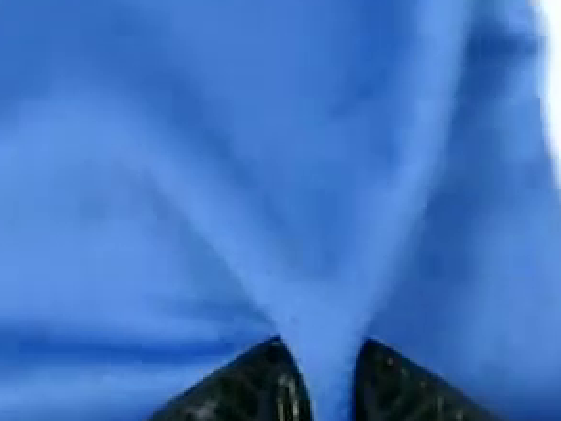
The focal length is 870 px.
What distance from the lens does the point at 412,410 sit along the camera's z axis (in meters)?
0.110

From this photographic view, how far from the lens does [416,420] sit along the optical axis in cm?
10.6

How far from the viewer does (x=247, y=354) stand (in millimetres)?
125

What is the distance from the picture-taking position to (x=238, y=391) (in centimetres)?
11.6
